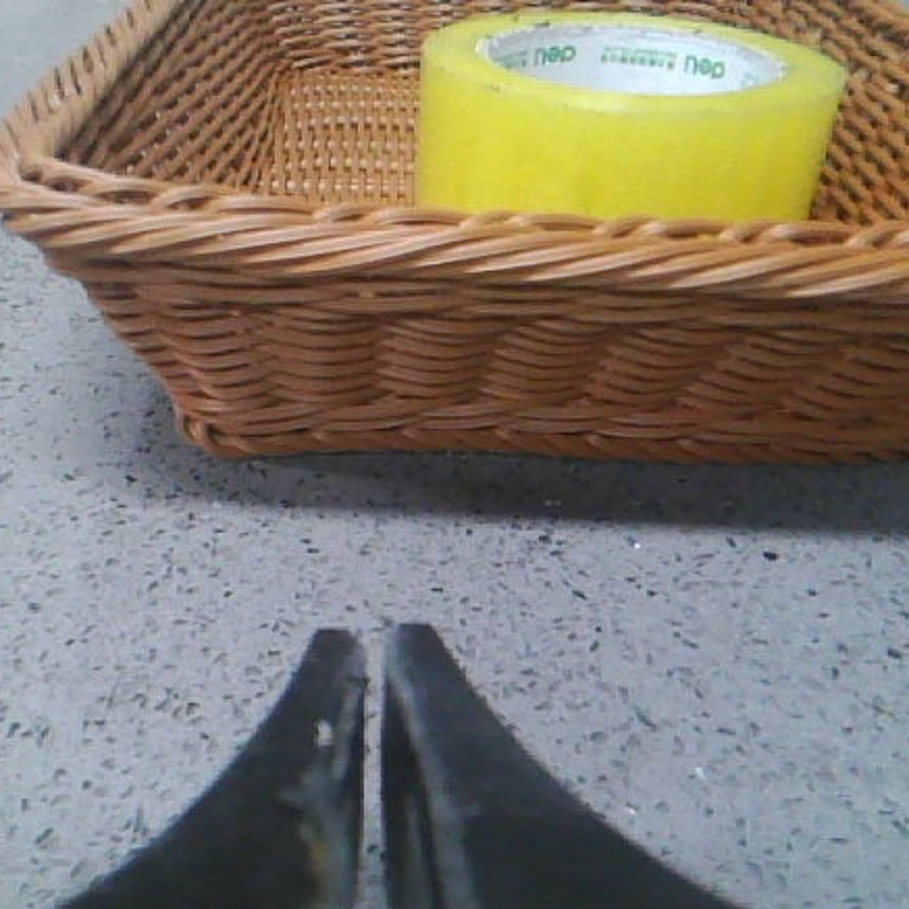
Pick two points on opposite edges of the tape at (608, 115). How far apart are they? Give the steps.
Real size ≈ 10.4 cm
Edge pixels: (420, 108), (832, 122)
Size in the image = √((832 - 420)² + (122 - 108)²) = 412 px
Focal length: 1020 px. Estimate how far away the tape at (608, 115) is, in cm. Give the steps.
Depth = focal length × real size / size in the image = 1020 × 10.4 / 412 = 25.7 cm
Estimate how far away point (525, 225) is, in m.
0.172
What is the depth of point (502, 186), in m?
0.258
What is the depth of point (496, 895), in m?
0.061
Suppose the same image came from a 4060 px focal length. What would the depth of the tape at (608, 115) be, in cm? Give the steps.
Depth = focal length × real size / size in the image = 4060 × 10.4 / 412 = 102.5 cm
